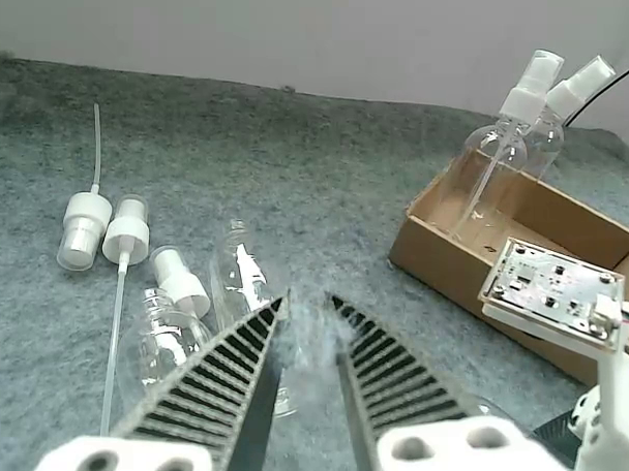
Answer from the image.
[INFO] lens-to-pixel (178, 176) distance: 329 millimetres.
[INFO] pixel (220, 122)/pixel (2, 100) farther from lens: Pixel (220, 122).
[INFO] pixel (93, 53) depth value: 400 millimetres.
[INFO] pixel (139, 150) compared to pixel (347, 461), nearer: Pixel (347, 461).
[INFO] depth of pixel (387, 23): 463 millimetres.
[INFO] dist pixel (387, 23) to pixel (347, 461): 404 millimetres.
